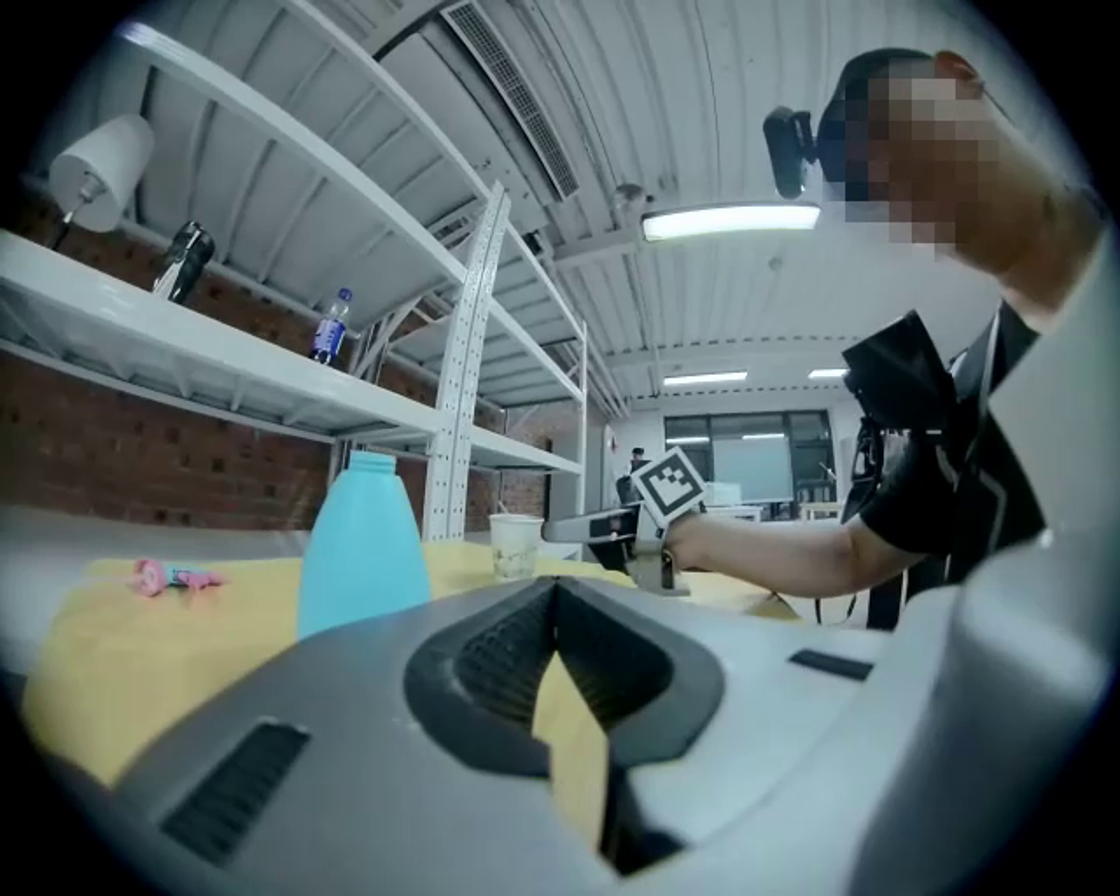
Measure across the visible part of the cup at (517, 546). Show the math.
Actual size ≈ 5.8 cm
Edge pixels: (492, 546), (536, 546)
Size in the image = 536 − 492 = 44 px
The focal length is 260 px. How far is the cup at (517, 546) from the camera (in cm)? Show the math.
Distance = focal length × actual size / size in the image = 260 × 5.8 / 44 = 34.3 cm
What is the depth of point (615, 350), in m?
3.606
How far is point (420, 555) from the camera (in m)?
0.131
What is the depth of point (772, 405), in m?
4.246
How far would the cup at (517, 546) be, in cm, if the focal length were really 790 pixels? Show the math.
Distance = focal length × actual size / size in the image = 790 × 5.8 / 44 = 104.1 cm
